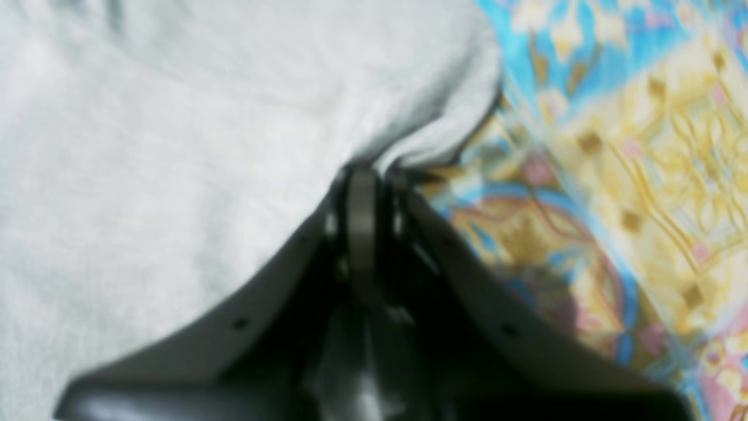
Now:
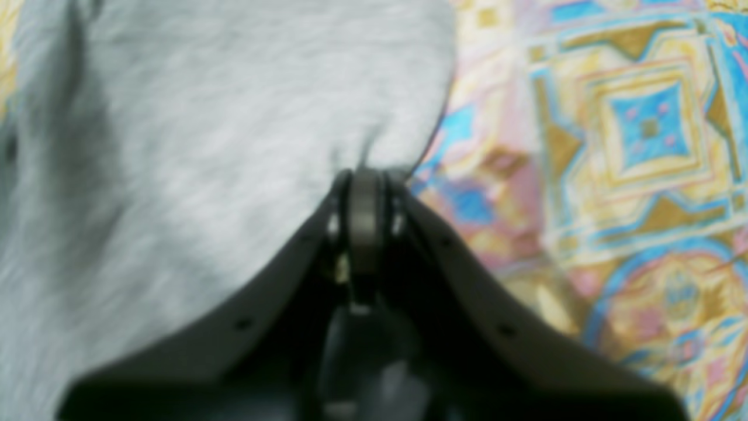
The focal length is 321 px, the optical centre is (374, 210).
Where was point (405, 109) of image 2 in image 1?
[188, 173]
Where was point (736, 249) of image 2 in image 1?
[526, 179]
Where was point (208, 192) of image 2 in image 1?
[55, 299]
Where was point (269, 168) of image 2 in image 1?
[95, 262]
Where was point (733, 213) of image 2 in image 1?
[508, 148]
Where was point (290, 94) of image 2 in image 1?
[97, 197]
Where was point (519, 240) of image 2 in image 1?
hidden
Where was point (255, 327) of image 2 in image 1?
on the gripper
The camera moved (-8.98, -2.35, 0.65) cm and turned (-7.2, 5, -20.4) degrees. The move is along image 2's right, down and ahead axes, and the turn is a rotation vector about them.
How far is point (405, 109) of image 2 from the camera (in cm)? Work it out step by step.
In image 1: (188, 173)
Lens distortion: small
Corrected for the turn = (188, 173) rotated by (7.2, -5, 20.4) degrees = (176, 54)
Parallax in x = 176 - 405 = -229 px
Pixels from centre = 176 - 374 = -198 px
Depth = (focal length * move right - pixels from centre * move ahead) / parallax = (321 * (-8.98) - (-198) * 0.65) / (-229) = (-2882.58 - (-128.7)) / (-229) = -2753.88 / (-229) = 12.0 cm
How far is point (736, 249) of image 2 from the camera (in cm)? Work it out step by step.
In image 1: (526, 179)
Lens distortion: too large to triangulate
Depth by eye ~ 12.3 cm
